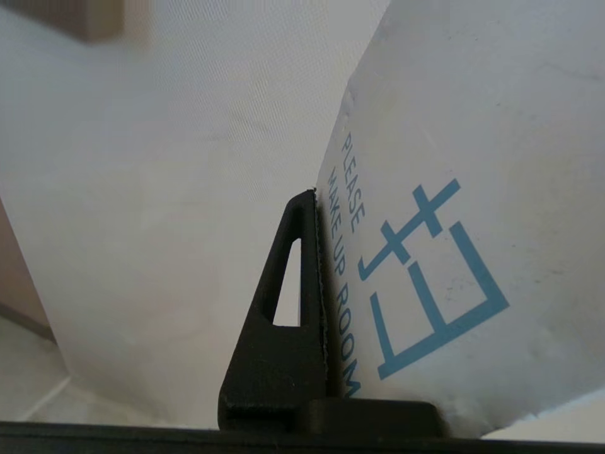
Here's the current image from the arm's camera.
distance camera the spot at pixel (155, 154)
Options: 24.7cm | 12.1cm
24.7cm

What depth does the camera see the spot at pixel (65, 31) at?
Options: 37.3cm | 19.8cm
19.8cm

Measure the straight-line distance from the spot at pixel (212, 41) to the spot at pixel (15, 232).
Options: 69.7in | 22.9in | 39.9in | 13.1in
13.1in

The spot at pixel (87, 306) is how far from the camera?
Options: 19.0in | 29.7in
19.0in

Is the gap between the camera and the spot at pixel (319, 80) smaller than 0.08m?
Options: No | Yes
No

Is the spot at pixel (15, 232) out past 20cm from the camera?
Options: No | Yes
Yes

